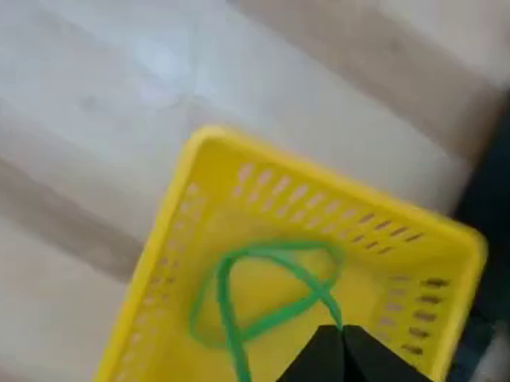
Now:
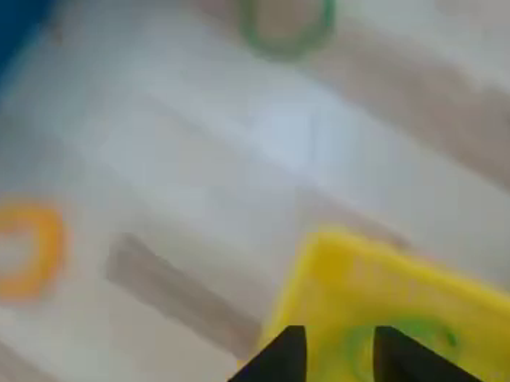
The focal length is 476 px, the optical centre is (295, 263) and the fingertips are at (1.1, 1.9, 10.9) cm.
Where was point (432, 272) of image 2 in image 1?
[321, 172]
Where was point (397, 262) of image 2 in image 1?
[287, 167]
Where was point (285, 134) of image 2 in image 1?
[168, 40]
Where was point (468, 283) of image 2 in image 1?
[358, 189]
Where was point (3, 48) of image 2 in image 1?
out of view
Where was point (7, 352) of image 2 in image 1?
out of view
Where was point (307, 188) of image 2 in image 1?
[189, 97]
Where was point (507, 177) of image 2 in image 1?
[389, 97]
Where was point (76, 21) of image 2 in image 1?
out of view
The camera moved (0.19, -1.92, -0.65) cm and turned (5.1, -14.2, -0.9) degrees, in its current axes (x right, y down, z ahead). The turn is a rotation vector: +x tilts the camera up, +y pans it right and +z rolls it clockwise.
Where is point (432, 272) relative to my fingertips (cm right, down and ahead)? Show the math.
In image 1: (321, 172)
Lens distortion: small
Corrected for the turn = (321, 172) rotated by (-5.1, 14.2, 0.9) degrees = (444, 214)
Disparity in y = 214 - 272 = -58 px
Pixels from centre = 214 - 263 = -49 px
Depth = (focal length * move down - pixels from centre * move ahead) / disparity = (476 * (-1.92) - (-49) * (-0.65)) / (-58) = (-913.92 - 31.85) / (-58) = -945.77 / (-58) = 16.3 cm
Right of the camera = (x - centre x) * depth / focal length = (432 - 295) * 16.3 / 476 = 4.7 cm
Down from the camera = (y - centre y) * depth / focal length = (272 - 263) * 16.3 / 476 = 0.3 cm
Offset = (right, down, depth) - fingertips = (4.7, 0.3, 16.3) - (1.1, 1.9, 10.9) = (3.6, -1.6, 5.4) cm
Would the fingertips close on that exact spot? no
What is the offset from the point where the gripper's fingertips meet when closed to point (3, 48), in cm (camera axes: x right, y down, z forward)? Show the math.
In image 1: out of view, so can't triangulate
Depth: about 22.4 cm
Right of the camera: about -13.9 cm
Down from the camera: about -10.2 cm
Offset = (right, down, depth) - fingertips = (-13.9, -10.2, 22.4) - (1.1, 1.9, 10.9) = (-15.0, -12.1, 11.5) cm
Would the fingertips close on that exact spot? no
